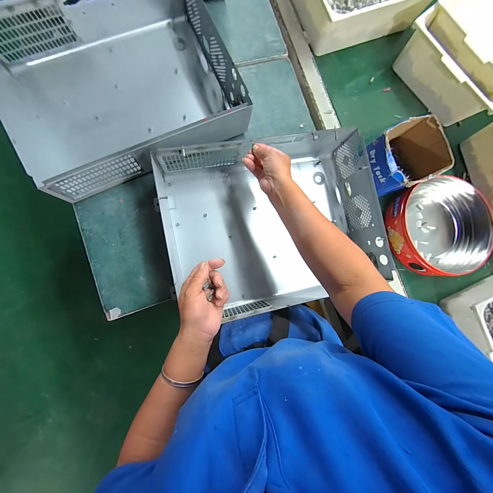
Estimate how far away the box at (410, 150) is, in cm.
53.1
